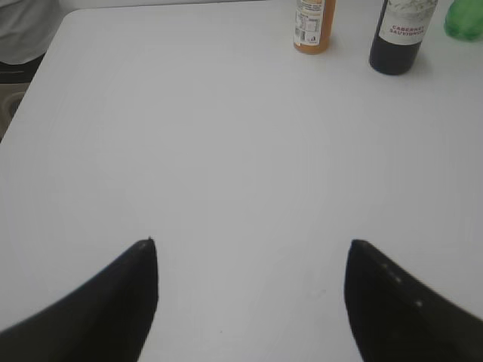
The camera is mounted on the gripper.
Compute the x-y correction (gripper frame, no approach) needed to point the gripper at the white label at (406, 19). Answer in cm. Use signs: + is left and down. [-17.5, -8.1]
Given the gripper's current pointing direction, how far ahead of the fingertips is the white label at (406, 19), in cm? 34.2
